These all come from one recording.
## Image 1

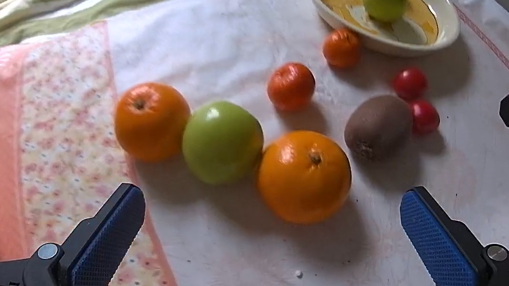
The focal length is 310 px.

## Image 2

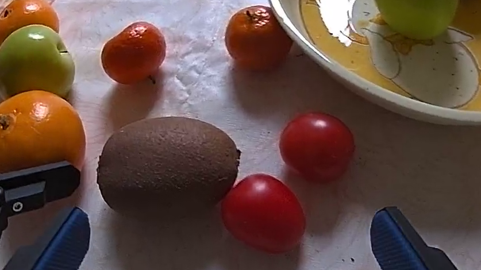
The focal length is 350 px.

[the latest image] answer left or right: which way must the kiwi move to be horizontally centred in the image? right
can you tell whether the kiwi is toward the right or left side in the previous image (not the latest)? right
